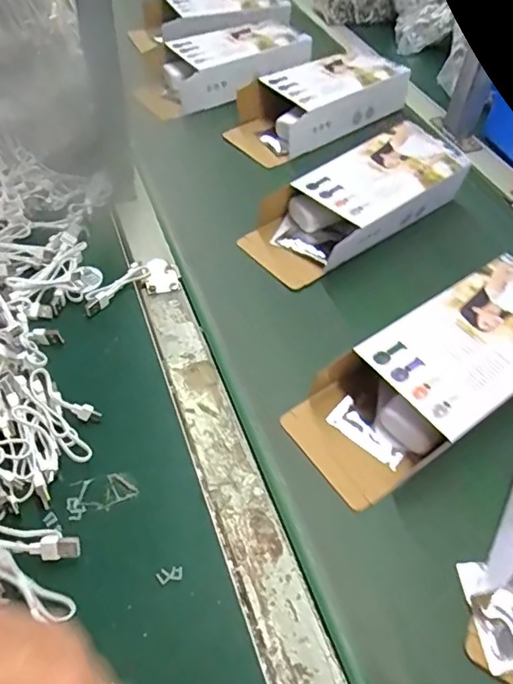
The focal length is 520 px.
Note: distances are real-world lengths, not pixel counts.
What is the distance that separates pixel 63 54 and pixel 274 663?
1.950ft

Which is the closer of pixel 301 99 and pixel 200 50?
pixel 301 99

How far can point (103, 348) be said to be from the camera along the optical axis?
0.436 meters

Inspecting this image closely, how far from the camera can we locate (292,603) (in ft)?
1.076

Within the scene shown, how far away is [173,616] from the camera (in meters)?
0.315

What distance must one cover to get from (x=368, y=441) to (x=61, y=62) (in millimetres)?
501

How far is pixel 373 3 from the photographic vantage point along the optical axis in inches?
35.70

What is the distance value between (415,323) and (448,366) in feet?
0.145

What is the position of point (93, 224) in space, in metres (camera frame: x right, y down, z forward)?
(-0.164, -0.118, 0.523)

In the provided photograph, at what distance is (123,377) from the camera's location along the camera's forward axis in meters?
0.417

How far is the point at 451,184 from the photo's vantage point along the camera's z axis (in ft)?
1.849

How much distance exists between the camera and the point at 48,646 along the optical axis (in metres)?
0.234

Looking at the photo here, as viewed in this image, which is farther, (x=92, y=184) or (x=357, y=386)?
(x=92, y=184)

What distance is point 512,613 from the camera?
326 millimetres

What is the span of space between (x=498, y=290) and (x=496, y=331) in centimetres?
4.5

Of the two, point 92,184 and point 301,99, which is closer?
point 92,184

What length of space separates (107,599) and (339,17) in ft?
3.159

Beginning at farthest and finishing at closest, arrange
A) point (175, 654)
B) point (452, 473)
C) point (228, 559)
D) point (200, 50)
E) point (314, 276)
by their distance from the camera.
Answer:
point (200, 50), point (314, 276), point (452, 473), point (228, 559), point (175, 654)

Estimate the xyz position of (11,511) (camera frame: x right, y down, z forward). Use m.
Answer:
(-0.163, 0.113, 0.345)

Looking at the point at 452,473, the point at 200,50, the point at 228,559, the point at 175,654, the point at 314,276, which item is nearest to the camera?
the point at 175,654

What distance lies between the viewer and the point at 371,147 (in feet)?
1.858

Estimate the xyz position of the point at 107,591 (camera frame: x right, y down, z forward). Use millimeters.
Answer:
(-92, 154, 320)

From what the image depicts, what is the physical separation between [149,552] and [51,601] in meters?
0.062
